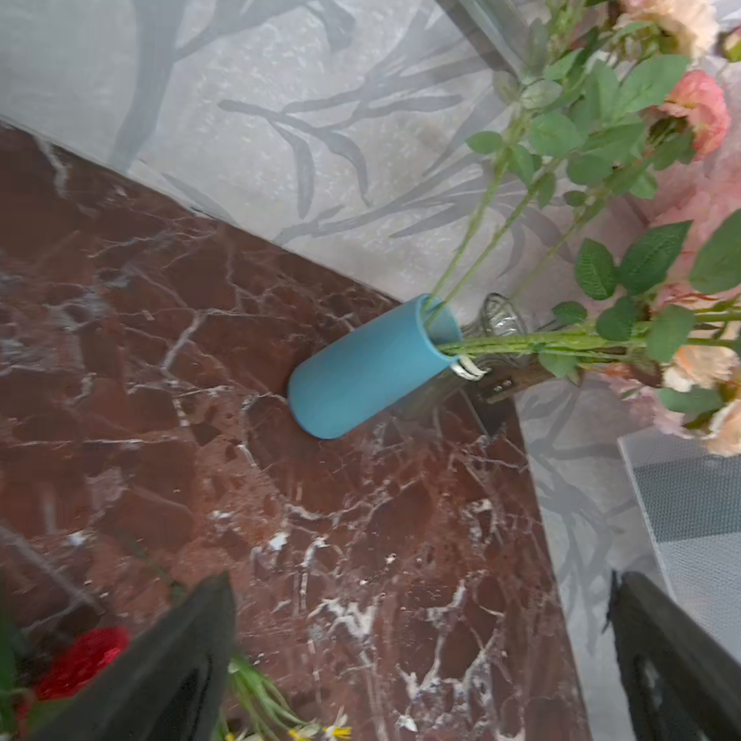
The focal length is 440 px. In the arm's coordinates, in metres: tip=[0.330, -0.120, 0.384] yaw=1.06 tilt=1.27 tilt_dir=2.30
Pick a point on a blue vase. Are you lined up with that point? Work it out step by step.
Blue vase: at (384, 359)
Where the gripper would land if lowered vertically: (37, 671)
Gap right in the image ≈ 0.152 m
Gap up in the image ≈ 0.242 m
Image right, in the arm's axes = (cos(yaw), sin(yaw)) = (cos(1.06), sin(1.06)) = (0.489, 0.872)
Image up, in the arm's axes = (-sin(yaw), cos(yaw)) = (-0.872, 0.489)
Move = gap right * image right + gap up * image up = 0.152 * (0.489, 0.872) + 0.242 * (-0.872, 0.489) = (-0.137, 0.251) m
Target = tip + move = (0.330, -0.120) + (-0.137, 0.251) = (0.193, 0.131) m
Length of the move = sqrt((-0.137)^2 + 0.251^2) = 0.286 m
Lined up (within 0.02 m)? 0.286 >= 0.02, so no
